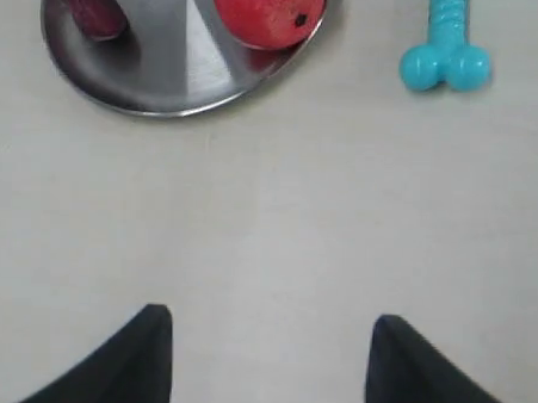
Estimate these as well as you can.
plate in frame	yep
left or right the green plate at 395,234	not in this picture
